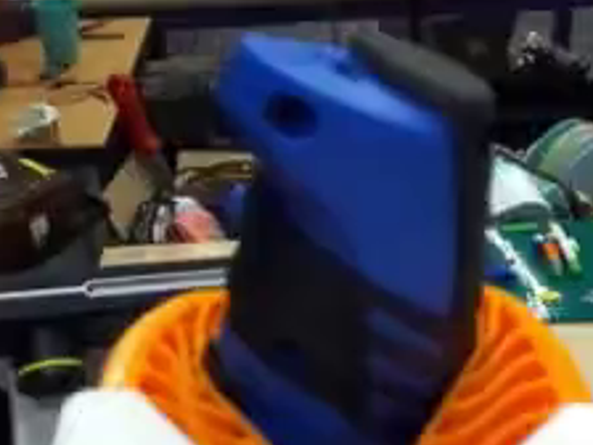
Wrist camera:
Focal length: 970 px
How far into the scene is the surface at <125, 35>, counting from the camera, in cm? 188.7
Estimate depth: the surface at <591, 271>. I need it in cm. 84.2
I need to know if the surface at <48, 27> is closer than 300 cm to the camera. Yes.
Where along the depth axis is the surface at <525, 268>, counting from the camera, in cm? 83.5
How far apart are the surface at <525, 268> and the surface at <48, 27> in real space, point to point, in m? 1.171
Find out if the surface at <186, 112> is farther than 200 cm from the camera Yes.
